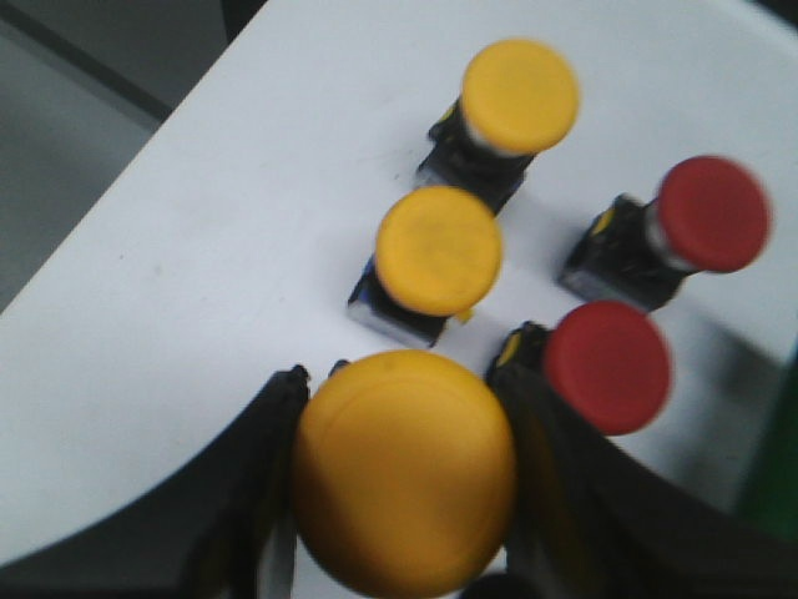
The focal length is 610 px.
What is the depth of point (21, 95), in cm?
104.3
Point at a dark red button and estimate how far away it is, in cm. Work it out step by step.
Pixel: (605, 358)
Edges: (565, 317), (658, 411)
Span in the image = √((658 − 565)² + (411 − 317)²) = 132 px
Physical span ≈ 3.6 cm
Depth = focal length × physical span ÷ span in the image = 610 × 3.6 ÷ 132 = 16.6 cm
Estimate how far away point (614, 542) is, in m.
0.071
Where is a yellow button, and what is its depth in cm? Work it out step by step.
Pixel: (403, 464)
Edges: (292, 473), (514, 473)
Span in the image = 514 − 292 = 222 px
Physical span ≈ 3.8 cm
Depth = focal length × physical span ÷ span in the image = 610 × 3.8 ÷ 222 = 10.4 cm
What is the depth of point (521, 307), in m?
0.256
